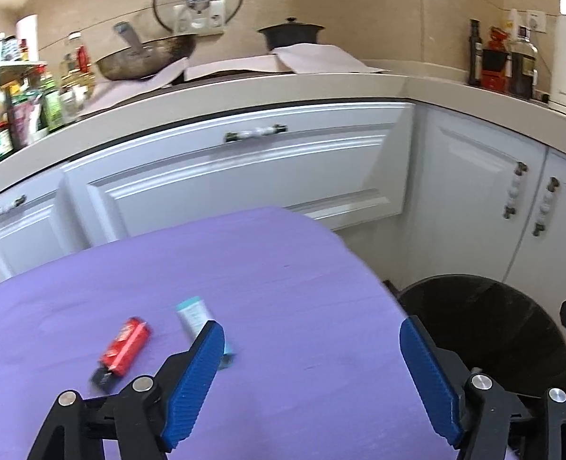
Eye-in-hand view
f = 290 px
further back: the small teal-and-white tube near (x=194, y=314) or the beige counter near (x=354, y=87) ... beige counter
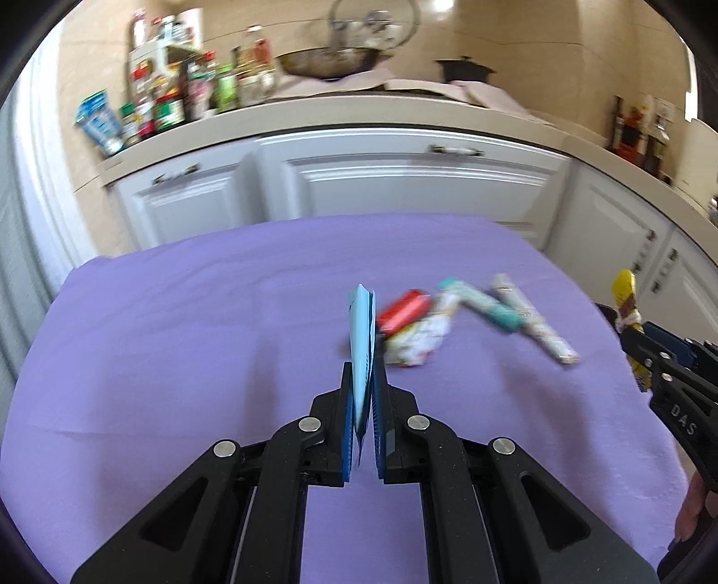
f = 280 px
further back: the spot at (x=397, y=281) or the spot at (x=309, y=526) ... spot at (x=397, y=281)
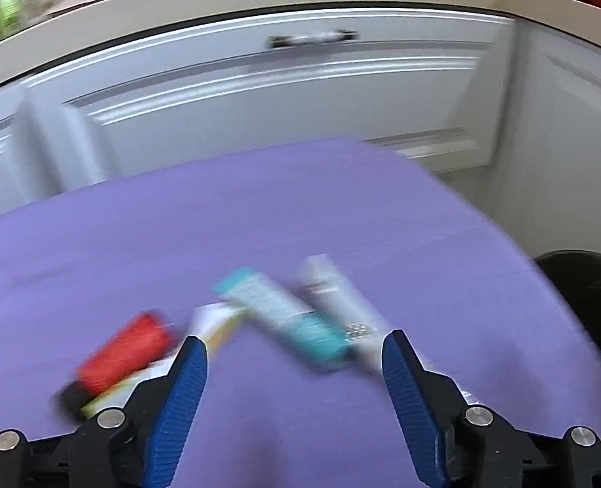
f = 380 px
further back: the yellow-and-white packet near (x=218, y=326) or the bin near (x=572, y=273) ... bin
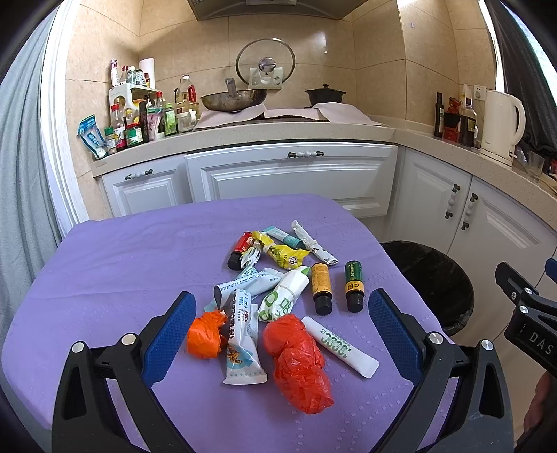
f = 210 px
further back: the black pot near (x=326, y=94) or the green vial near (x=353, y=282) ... black pot
